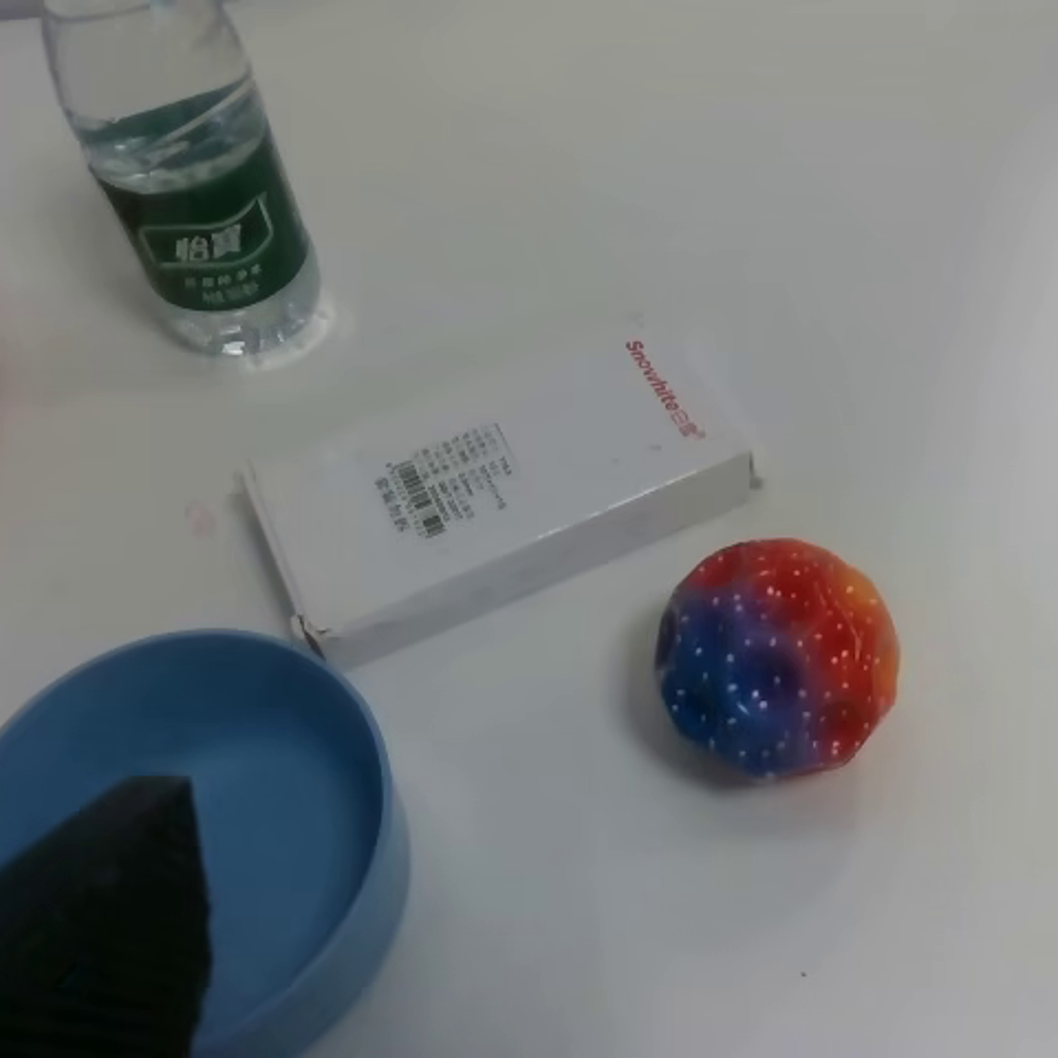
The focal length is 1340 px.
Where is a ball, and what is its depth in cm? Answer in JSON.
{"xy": [781, 657], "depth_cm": 35.4}
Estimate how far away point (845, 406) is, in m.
0.489
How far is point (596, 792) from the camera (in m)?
0.402
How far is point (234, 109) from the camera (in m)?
0.439
